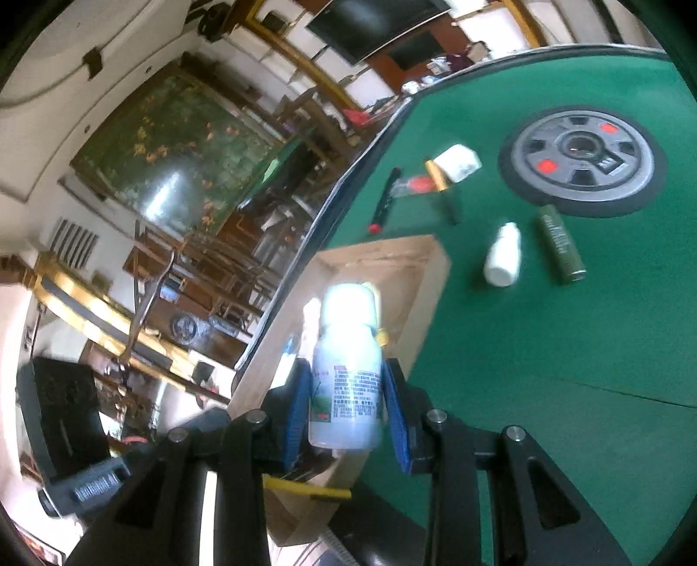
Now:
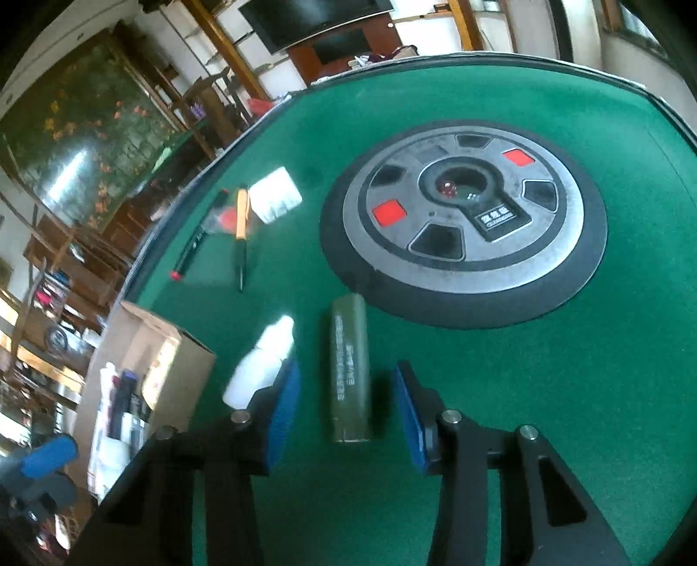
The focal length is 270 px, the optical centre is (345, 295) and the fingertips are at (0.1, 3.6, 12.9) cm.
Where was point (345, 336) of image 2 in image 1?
[553, 223]
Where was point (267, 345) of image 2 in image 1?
[507, 235]
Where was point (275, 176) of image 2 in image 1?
[455, 149]
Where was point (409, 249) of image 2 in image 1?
[566, 183]
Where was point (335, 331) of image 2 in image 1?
[545, 223]
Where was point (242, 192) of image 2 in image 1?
[429, 162]
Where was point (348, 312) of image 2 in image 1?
[550, 213]
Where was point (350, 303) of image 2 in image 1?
[549, 209]
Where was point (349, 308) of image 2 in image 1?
[549, 211]
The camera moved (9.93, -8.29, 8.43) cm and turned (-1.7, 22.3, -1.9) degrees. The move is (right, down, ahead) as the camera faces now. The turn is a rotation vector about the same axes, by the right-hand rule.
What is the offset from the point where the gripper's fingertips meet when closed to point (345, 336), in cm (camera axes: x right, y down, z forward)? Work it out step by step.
Match in image 1: (553, 223)
Lens distortion: too large to triangulate
Estimated depth: about 14.0 cm
Right of the camera = (x - centre x) * depth / focal length = (345 - 345) * 14.0 / 270 = 0.0 cm
Down from the camera = (y - centre y) * depth / focal length = (336 - 295) * 14.0 / 270 = 2.1 cm
Offset = (right, down, depth) - fingertips = (0.0, 2.1, 14.0) - (0.1, 3.6, 12.9) = (-0.1, -1.5, 1.1) cm
If I closed now, would that point be between the fingertips? maybe
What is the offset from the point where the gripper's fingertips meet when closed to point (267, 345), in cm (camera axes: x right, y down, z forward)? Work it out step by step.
Match in image 1: (507, 235)
Lens distortion: too large to triangulate
Estimated depth: about 14.5 cm
Right of the camera: about -4.4 cm
Down from the camera: about 2.8 cm
Offset = (right, down, depth) - fingertips = (-4.4, 2.8, 14.5) - (0.1, 3.6, 12.9) = (-4.5, -0.8, 1.6) cm
If I closed now, would that point be between the fingertips? no
